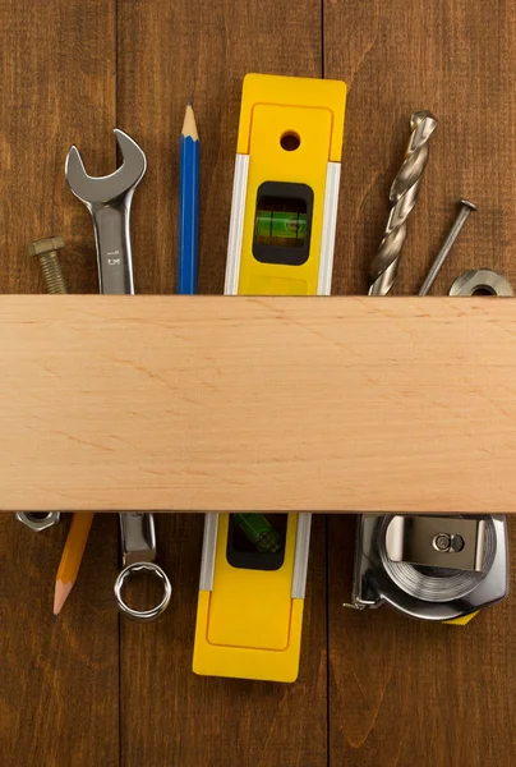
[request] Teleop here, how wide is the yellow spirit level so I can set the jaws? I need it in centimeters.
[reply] 3.6 cm.
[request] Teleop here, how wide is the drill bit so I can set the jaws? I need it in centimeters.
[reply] 0.9 cm.
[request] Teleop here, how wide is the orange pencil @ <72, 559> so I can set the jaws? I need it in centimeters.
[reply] 0.8 cm.
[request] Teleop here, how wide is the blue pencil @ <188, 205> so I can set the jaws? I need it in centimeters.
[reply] 0.7 cm.
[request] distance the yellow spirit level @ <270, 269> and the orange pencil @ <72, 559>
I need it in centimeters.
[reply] 13.4 cm.
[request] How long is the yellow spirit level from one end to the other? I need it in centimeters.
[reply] 22.5 cm.
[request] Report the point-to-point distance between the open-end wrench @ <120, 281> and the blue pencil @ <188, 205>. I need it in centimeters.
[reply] 4.0 cm.
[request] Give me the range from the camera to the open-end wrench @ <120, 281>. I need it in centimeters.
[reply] 47.0 cm.
